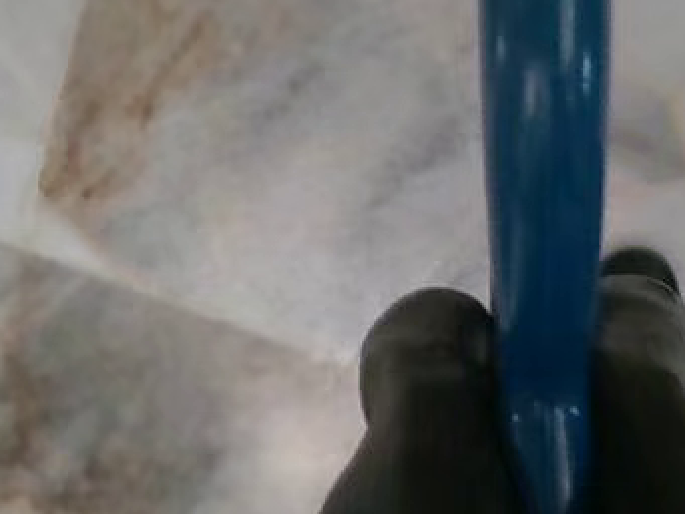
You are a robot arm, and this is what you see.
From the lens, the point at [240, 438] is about 26 in away.
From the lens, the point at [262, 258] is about 26 in away.
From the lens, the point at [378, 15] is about 24 in away.
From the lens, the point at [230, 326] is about 26 in away.
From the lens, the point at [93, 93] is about 27 in away.
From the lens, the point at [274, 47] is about 25 in away.
